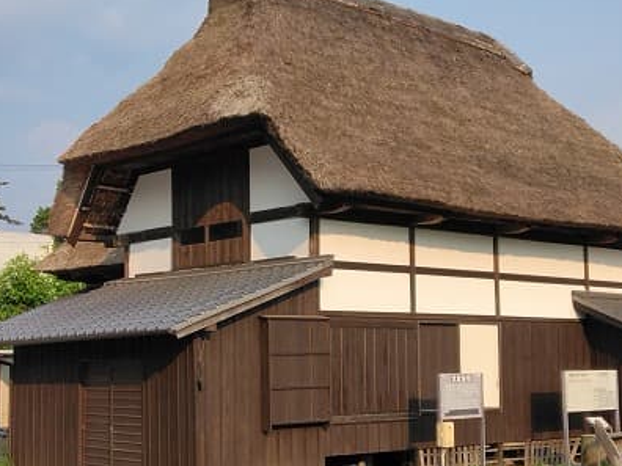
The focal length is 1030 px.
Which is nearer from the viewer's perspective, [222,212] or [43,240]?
[222,212]

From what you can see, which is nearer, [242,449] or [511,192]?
[242,449]

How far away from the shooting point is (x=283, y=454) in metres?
14.3

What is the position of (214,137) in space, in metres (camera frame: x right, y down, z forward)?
(-1.52, -1.51, 16.22)

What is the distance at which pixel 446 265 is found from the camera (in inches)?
668

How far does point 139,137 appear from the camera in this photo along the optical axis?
1688cm

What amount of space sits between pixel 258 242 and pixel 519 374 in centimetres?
547

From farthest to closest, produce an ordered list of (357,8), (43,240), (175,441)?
(43,240) → (357,8) → (175,441)

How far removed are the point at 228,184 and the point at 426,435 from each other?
5.13 meters

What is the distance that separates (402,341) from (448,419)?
1.41 meters

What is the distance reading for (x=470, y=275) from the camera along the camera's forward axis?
56.9 feet

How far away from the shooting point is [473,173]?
17061 mm

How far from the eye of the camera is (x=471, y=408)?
15.4m

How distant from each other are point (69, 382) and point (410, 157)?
6.49 meters

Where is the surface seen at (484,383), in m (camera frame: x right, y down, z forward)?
(2.96, 2.58, 17.48)

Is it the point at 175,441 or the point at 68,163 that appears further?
the point at 68,163

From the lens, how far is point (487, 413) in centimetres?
1744

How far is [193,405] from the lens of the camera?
13403 mm

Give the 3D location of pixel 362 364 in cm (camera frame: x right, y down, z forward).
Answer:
(78, 201, 1557)

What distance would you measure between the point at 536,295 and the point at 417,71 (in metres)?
4.80

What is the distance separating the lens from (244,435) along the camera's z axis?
13.9 meters

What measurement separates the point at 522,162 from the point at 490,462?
5399 millimetres

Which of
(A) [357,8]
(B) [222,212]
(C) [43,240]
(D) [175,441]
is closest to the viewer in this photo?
(D) [175,441]
